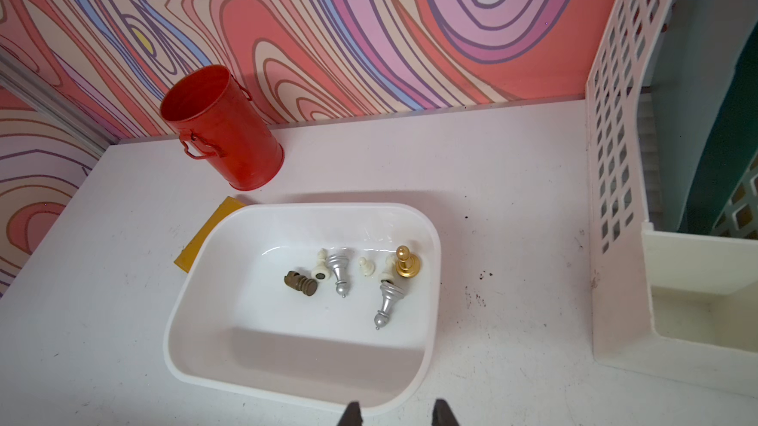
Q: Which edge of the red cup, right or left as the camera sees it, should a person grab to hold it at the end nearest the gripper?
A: right
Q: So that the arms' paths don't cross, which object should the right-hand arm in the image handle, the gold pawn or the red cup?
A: the gold pawn
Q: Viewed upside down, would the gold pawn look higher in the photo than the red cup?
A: yes
